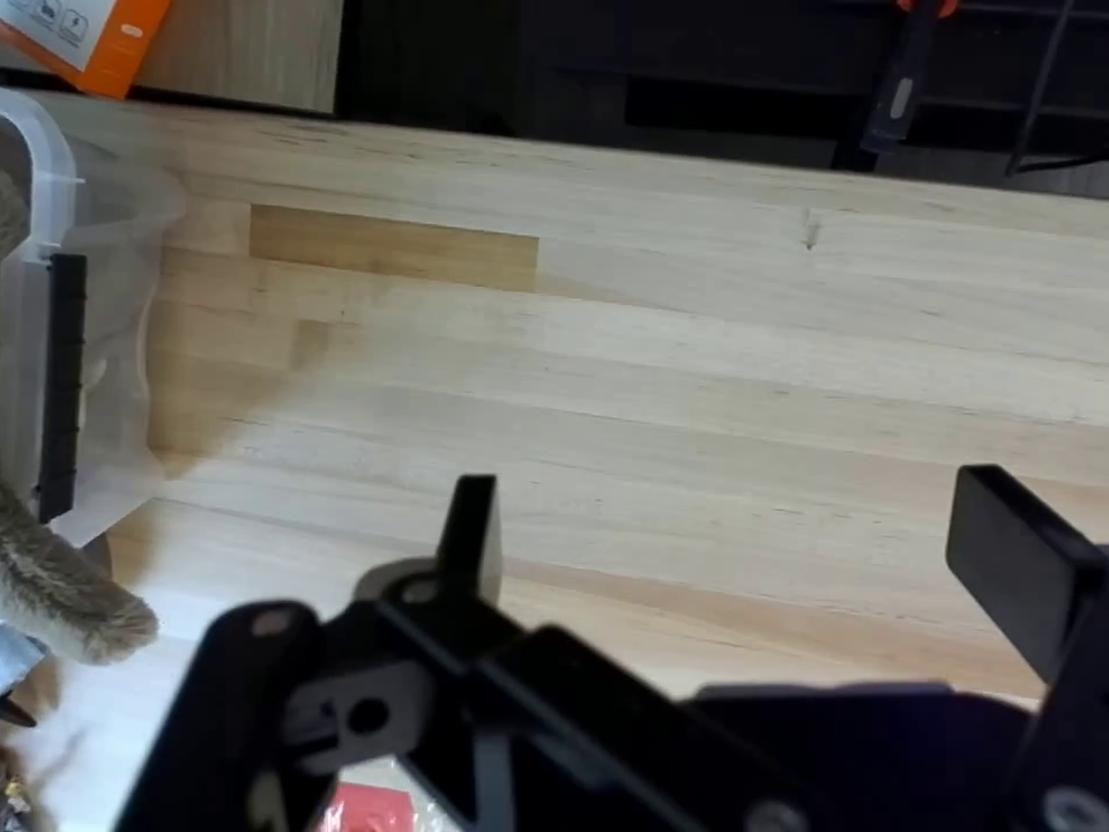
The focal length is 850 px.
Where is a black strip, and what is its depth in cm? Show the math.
Pixel: (61, 387)
Edge pixels: (52, 518), (69, 254)
Size in the image = √((69 - 52)² + (518 - 254)²) = 265 px
Actual size ≈ 13.3 cm
Distance = focal length · actual size / size in the image = 850 · 13.3 / 265 = 42.7 cm
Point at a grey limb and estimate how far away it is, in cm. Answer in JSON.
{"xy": [50, 579], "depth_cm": 41.0}
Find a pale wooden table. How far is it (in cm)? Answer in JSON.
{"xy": [558, 380], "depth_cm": 51.7}
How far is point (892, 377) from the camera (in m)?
0.486
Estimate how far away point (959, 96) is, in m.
0.428
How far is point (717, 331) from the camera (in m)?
0.497
